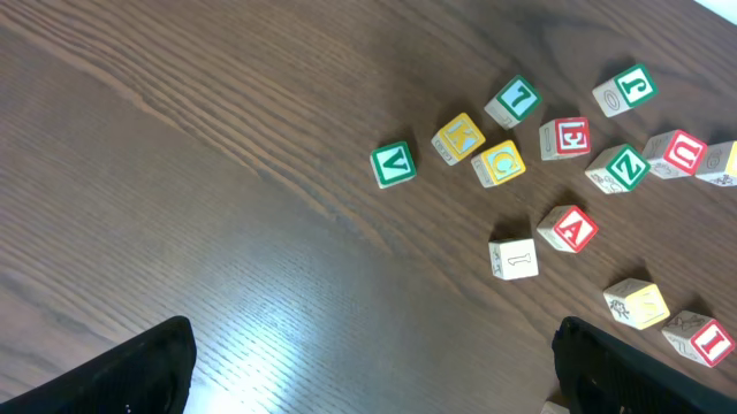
> Is the green-marked cube at (393,165)'s center x pixel coordinate less than the pale block at (513,252)'s?
yes
> To make the green-marked cube at (393,165) bump the pale block at (513,252) by a sideways shove, should the shove go leftward or rightward, as the camera sees it?
rightward
> If the image is covered over from the top downward, is the green-marked cube at (393,165) hidden before the pale block at (513,252)?
yes
